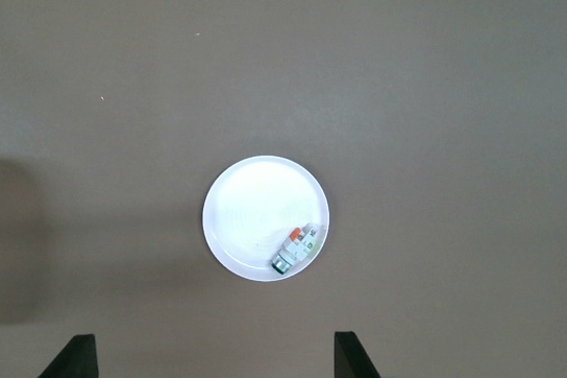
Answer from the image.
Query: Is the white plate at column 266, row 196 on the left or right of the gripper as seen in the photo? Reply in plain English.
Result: Pretty sure it's right.
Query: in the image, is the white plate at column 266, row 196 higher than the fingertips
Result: Yes.
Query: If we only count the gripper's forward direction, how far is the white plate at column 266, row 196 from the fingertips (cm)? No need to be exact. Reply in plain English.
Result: 44 cm.
